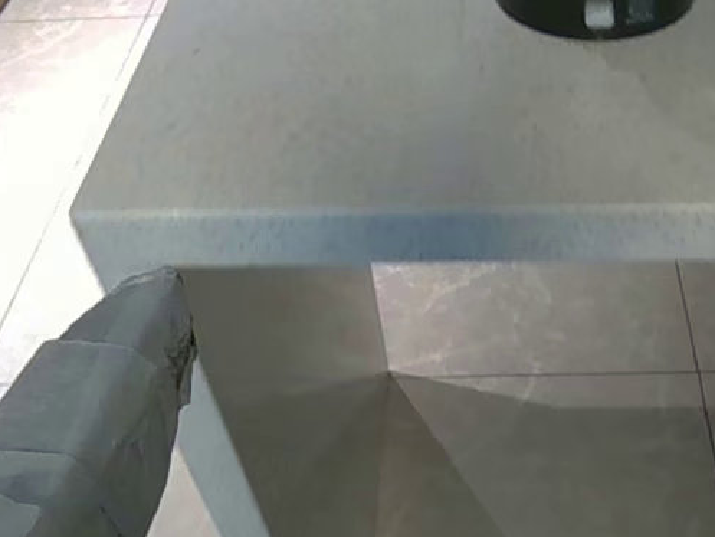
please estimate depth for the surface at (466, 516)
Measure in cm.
132.2 cm

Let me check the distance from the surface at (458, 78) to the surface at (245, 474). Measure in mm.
319 mm

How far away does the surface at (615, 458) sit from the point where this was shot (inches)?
53.1 in

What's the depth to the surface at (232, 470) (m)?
0.676 m

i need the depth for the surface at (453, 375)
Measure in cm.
150.9 cm

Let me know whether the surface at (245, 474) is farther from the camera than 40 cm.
yep

